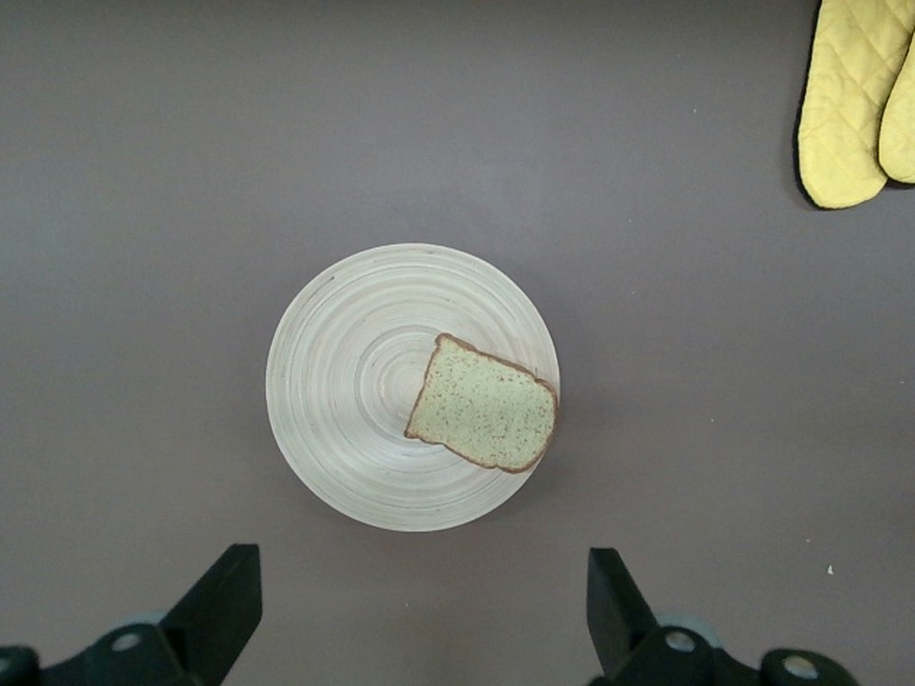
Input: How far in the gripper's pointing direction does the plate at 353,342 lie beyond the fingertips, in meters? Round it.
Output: 0.42 m
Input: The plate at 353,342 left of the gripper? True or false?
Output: true
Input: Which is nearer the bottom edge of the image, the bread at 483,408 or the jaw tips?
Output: the jaw tips
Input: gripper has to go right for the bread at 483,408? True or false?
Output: true
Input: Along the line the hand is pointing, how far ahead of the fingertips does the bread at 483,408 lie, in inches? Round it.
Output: 15 in
